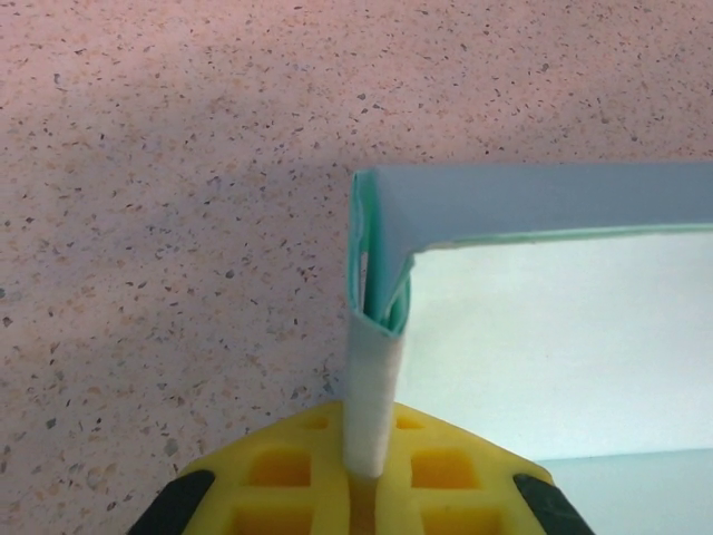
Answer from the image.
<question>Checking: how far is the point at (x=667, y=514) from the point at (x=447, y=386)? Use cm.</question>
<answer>9.5 cm.</answer>
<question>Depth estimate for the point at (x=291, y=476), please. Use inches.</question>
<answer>2.8 in.</answer>
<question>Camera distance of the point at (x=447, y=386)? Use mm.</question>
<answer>114 mm.</answer>
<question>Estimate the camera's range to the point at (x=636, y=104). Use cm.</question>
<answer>23.6 cm.</answer>
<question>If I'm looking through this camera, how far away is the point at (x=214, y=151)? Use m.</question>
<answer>0.189 m.</answer>
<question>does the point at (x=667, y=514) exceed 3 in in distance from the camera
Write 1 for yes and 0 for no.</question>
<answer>1</answer>
